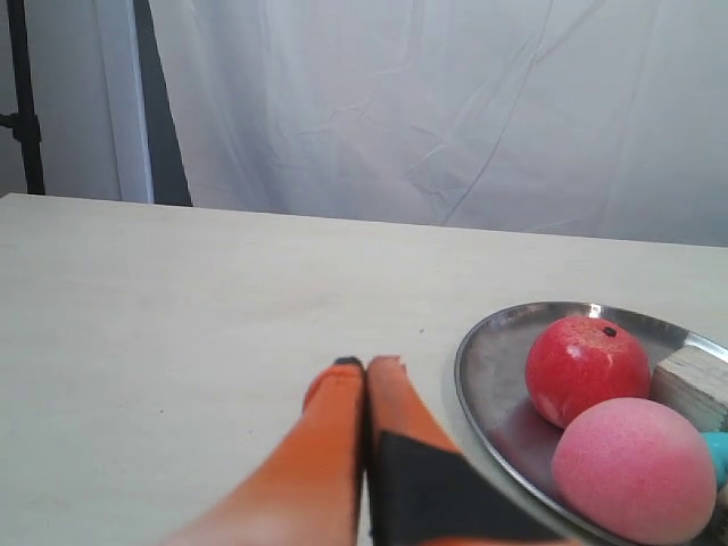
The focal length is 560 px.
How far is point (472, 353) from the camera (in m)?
0.458
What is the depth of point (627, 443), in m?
0.307
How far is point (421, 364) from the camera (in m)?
0.459
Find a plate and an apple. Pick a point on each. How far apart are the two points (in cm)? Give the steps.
Plate: pixel (519, 438), depth ≈ 39.0 cm
Apple: pixel (585, 361), depth ≈ 37.5 cm
Gap in the image plane ≈ 6.9 cm
Depth gap = 39.0 − 37.5 = 1.5 cm
Straight-line distance = √(gap in the image plane² + depth gap²) = √(6.9² + 1.5²) = 7.1 cm
